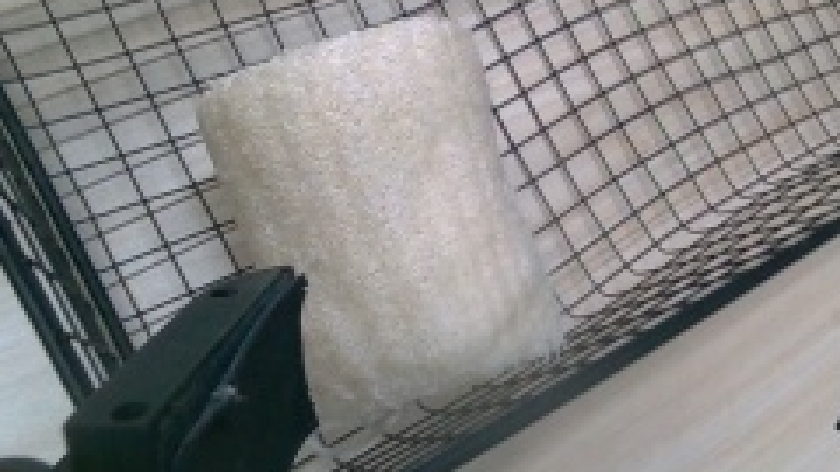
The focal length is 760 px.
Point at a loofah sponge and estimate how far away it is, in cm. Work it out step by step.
Pixel: (348, 127)
Endpoints: (322, 42), (439, 401)
Size in the image = sqrt((439 - 322)**2 + (401 - 42)**2) = 378 px
Real size ~ 7.6 cm
Depth = focal length * real size / size in the image = 760 * 7.6 / 378 = 15.3 cm
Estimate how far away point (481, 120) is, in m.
0.164
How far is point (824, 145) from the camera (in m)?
0.281
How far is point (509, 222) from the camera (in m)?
0.162
